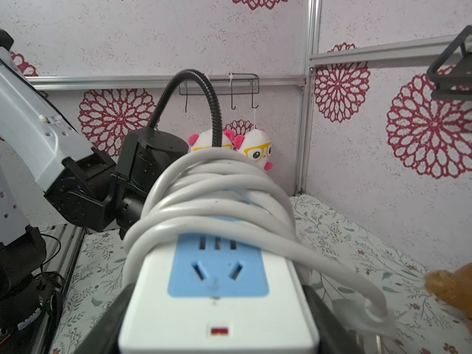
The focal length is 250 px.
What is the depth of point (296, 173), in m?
0.93
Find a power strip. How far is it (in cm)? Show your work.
Location: (218, 324)
Edge pixels: (127, 309), (308, 309)
Size in pixels = 308 - 127 = 181 px
Physical size ~ 5.3 cm
Depth = focal length * physical size / size in pixels = 250 * 5.3 / 181 = 7.3 cm
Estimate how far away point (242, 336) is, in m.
0.07
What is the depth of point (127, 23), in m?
0.64
